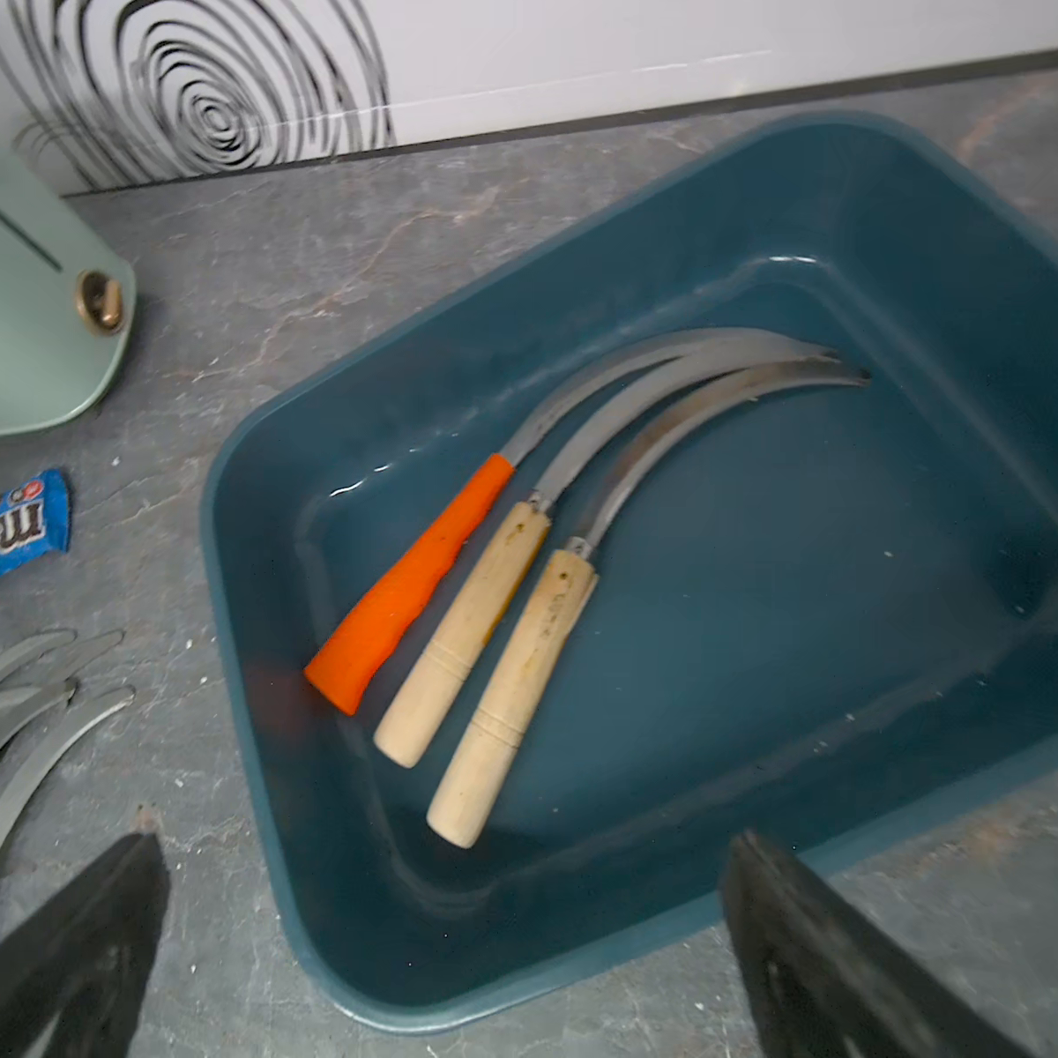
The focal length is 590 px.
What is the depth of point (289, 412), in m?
0.29
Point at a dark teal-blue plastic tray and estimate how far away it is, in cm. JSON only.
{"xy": [942, 231], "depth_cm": 24.3}
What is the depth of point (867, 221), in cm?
26.9
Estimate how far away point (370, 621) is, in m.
0.29
